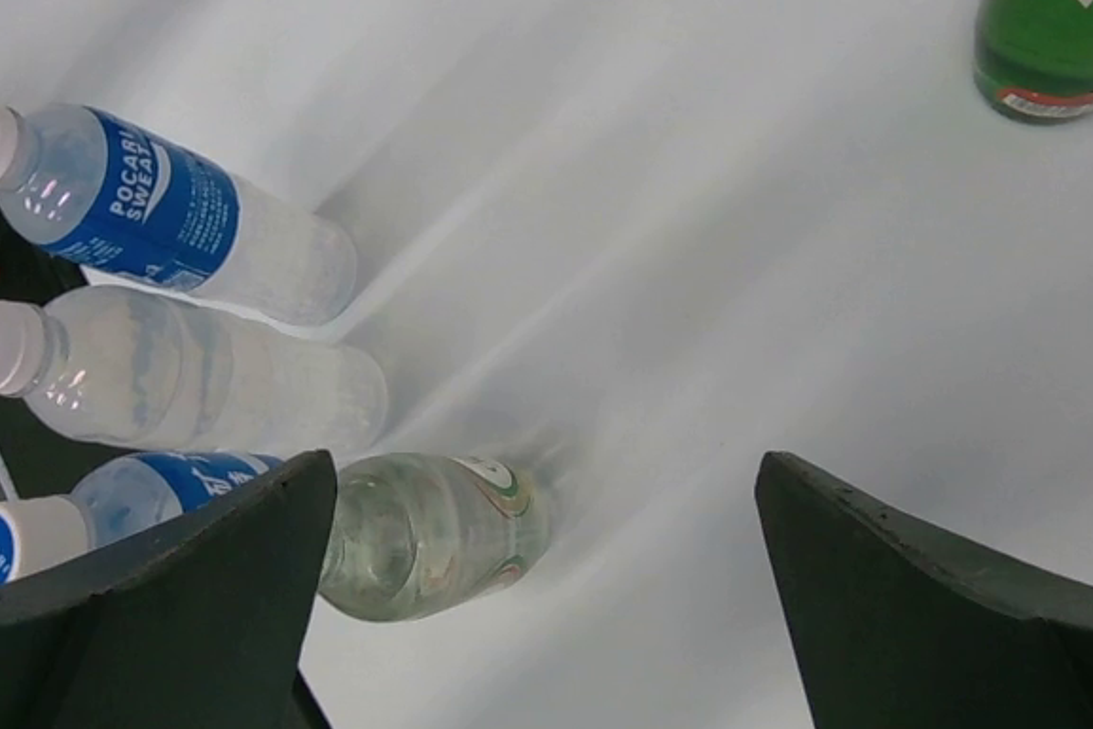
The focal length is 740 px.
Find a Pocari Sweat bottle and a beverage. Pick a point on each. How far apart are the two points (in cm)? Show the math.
Pocari Sweat bottle: at (101, 192), depth ≈ 28.0 cm
Beverage: at (434, 533), depth ≈ 26.3 cm
Offset in the image plane ≈ 18.1 cm
Depth offset = 28.0 − 26.3 = 1.7 cm
Straight-line distance = √(offset in the image plane² + depth offset²) = √(18.1² + 1.7²) = 18.2 cm
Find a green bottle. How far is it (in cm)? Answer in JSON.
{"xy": [1061, 31], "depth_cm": 25.0}
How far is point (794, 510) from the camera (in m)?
0.13
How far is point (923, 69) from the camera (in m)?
0.33
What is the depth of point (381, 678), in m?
0.39
